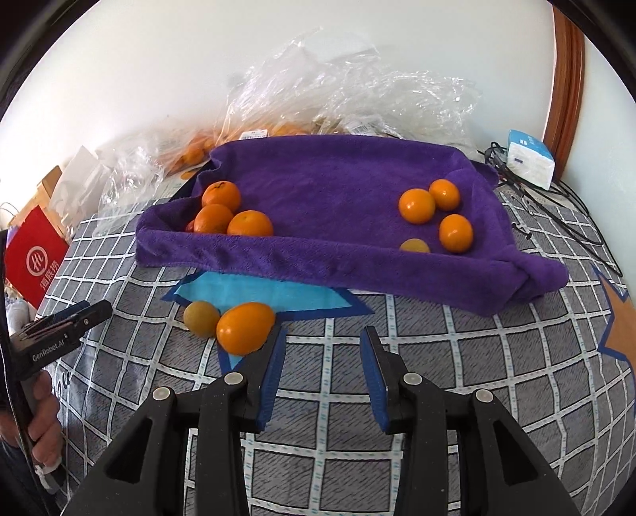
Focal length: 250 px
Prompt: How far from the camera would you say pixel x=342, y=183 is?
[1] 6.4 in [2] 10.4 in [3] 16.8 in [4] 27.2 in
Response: [2] 10.4 in

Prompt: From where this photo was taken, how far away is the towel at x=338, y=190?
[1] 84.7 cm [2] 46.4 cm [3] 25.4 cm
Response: [3] 25.4 cm

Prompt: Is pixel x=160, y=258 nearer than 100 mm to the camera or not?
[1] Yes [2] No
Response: [2] No

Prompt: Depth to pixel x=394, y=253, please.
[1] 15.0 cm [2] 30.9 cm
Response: [1] 15.0 cm

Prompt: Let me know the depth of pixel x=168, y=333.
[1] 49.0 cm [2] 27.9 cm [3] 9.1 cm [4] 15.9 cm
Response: [4] 15.9 cm

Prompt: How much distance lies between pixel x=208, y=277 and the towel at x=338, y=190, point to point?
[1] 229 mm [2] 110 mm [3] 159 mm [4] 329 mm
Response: [3] 159 mm

